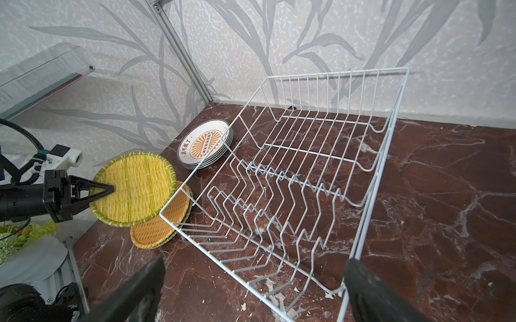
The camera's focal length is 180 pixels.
**Question:** How wide must the gripper open to fit around the yellow woven round plate near (140, 173)? Roughly is fine.
**Answer:** 0.17 meters.

**Question:** If I drew a straight line from the yellow woven round plate near (140, 173) to the dish rack near (285, 201), how long would it be? Roughly is fine.
**Answer:** 0.36 meters.

